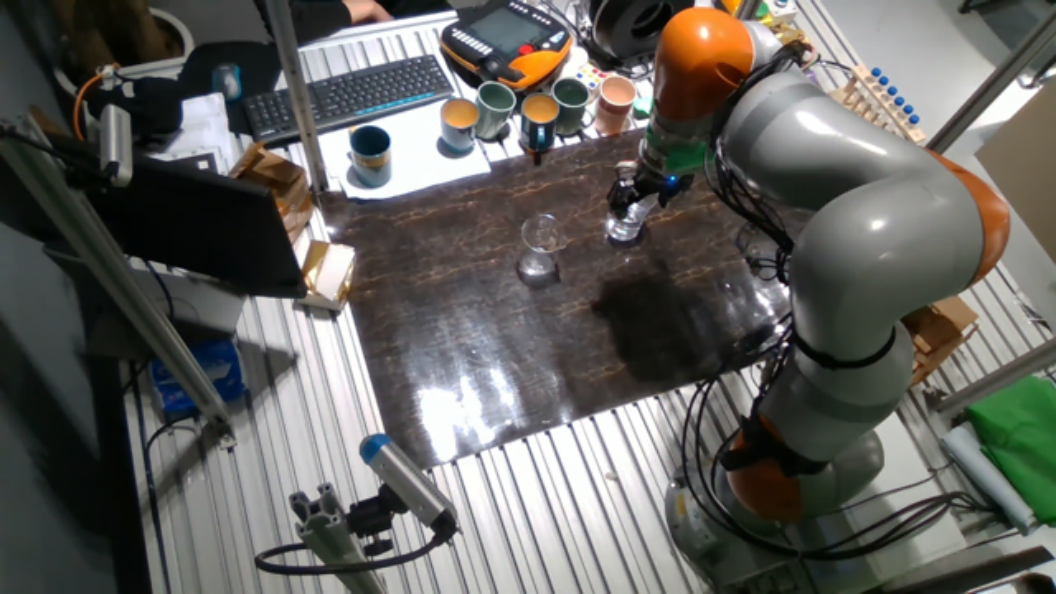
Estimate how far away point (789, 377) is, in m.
0.907
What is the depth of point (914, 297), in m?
0.717
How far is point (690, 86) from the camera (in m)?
0.980
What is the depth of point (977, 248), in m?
0.708
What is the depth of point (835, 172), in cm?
81.6
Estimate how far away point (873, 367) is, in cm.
79.5
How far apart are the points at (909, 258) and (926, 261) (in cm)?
1.7
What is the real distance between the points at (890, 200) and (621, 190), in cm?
55.7
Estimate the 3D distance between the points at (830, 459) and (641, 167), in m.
0.544
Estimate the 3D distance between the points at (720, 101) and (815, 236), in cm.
33.5
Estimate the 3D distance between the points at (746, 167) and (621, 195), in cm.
38.3
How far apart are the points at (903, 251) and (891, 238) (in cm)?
1.6
